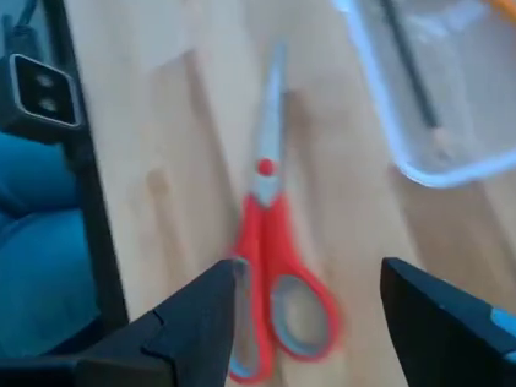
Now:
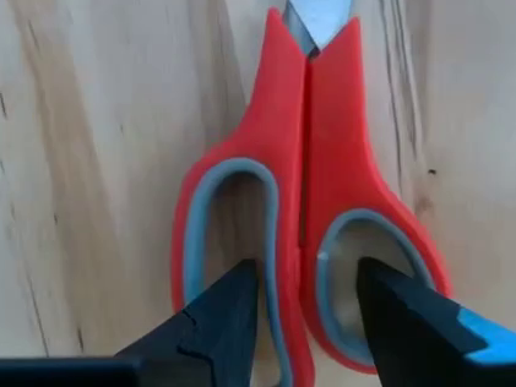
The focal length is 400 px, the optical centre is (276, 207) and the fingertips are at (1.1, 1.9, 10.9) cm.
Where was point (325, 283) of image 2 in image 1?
[278, 313]
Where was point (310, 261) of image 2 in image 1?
[269, 302]
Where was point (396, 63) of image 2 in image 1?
[306, 212]
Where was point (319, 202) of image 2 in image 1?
[271, 273]
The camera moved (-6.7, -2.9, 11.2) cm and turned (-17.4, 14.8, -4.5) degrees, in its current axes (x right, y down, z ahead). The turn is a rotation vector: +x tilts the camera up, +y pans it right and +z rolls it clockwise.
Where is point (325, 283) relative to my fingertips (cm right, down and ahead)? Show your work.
Same point in image 1: (278, 313)
Lens distortion: small
Corrected for the turn = (278, 313) rotated by (17.4, -14.8, 4.5) degrees = (170, 186)
Shift in x = 170 - 325 = -155 px
Pixels from centre = 170 - 276 = -106 px
Depth = (focal length · move right - pixels from centre · move ahead) / shift = (400 · (-6.7) - (-106) · 11.2) / (-155) = (-2680 - (-1187.2)) / (-155) = -1492.8 / (-155) = 9.6 cm
Right of the camera = (x - centre x) · depth / focal length = (325 - 276) · 9.6 / 400 = 1.2 cm
Down from the camera = (y - centre y) · depth / focal length = (283 - 207) · 9.6 / 400 = 1.8 cm
From the fingertips = (right, down, depth) - fingertips = (1.2, 1.8, 9.6) - (1.1, 1.9, 10.9) = (0.1, -0.1, -1.3) cm
Between the fingers? yes
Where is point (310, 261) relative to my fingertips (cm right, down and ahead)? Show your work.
Same point in image 1: (269, 302)
Lens distortion: small
Corrected for the turn = (269, 302) rotated by (17.4, -14.8, 4.5) degrees = (161, 174)
Shift in x = 161 - 310 = -149 px
Pixels from centre = 161 - 276 = -115 px
Depth = (focal length · move right - pixels from centre · move ahead) / shift = (400 · (-6.7) - (-115) · 11.2) / (-149) = (-2680 - (-1288)) / (-149) = -1392 / (-149) = 9.3 cm
Right of the camera = (x - centre x) · depth / focal length = (310 - 276) · 9.3 / 400 = 0.8 cm
Down from the camera = (y - centre y) · depth / focal length = (261 - 207) · 9.3 / 400 = 1.3 cm
From the fingertips = (right, down, depth) - fingertips = (0.8, 1.3, 9.3) - (1.1, 1.9, 10.9) = (-0.3, -0.6, -1.6) cm
Between the fingers? maybe
